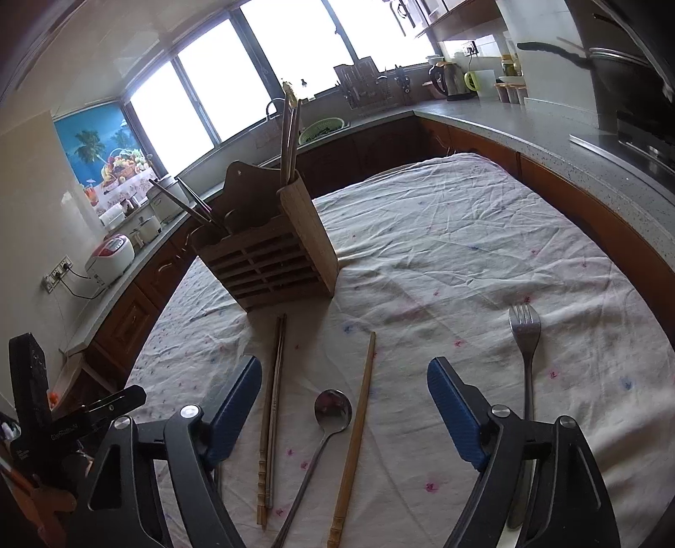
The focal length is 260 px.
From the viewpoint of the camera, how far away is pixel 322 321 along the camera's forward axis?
0.932 feet

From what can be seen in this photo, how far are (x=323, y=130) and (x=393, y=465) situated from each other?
5.577ft

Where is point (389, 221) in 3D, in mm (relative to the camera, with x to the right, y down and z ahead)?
(71, -105, 387)

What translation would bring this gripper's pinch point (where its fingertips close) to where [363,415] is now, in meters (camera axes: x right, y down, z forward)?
(0.014, 0.062, 0.057)

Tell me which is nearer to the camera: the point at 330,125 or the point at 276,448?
the point at 276,448

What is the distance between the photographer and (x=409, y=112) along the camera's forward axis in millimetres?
1062

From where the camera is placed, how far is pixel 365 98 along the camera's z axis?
1312 mm

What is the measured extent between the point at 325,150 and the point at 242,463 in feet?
4.496

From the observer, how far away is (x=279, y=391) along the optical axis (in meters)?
0.234

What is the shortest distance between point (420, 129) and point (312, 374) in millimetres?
1312

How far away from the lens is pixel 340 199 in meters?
0.519

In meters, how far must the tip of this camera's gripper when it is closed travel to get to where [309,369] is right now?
0.124

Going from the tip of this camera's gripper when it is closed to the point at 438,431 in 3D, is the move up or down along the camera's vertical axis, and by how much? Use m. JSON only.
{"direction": "down", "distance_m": 0.063}

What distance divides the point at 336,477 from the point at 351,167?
138.4 cm

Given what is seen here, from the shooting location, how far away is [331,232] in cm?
43.1

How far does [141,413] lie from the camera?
275mm

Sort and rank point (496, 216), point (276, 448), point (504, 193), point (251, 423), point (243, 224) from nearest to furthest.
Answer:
point (276, 448) → point (251, 423) → point (243, 224) → point (496, 216) → point (504, 193)

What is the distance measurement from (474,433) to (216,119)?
2460 millimetres

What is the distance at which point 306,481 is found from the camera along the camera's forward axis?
15.7 cm

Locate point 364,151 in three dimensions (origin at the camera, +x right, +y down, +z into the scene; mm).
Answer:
(113, -721, 1225)

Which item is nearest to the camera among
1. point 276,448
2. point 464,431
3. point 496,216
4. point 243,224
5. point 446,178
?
point 464,431

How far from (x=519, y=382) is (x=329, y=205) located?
0.469 m

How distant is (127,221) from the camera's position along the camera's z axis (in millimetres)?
1357

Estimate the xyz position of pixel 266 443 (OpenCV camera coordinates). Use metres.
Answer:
(-0.067, 0.133, 0.191)

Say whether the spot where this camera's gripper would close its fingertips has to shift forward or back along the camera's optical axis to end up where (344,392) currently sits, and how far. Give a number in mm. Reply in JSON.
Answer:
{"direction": "forward", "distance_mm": 80}

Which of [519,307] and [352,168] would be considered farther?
[352,168]
